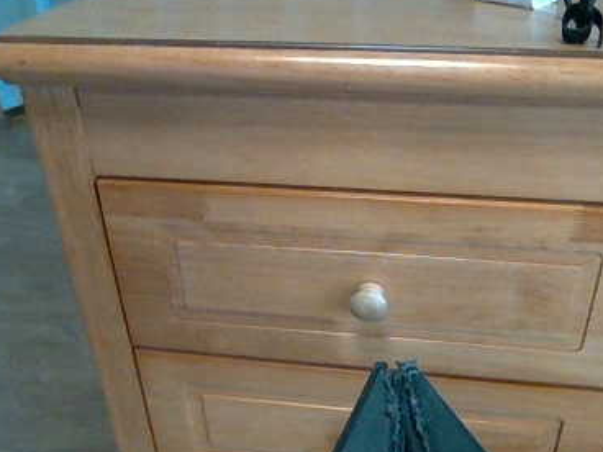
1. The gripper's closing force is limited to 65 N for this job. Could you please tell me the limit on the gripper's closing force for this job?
The gripper's closing force is limited to 65 N.
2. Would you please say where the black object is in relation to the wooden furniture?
The black object is on top of the wooden furniture, towards the right.
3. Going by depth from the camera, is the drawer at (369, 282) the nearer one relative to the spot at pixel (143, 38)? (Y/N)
N
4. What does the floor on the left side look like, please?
A grey floor
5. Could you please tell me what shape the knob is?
The knob is rounded, like a small mushroom or ball.
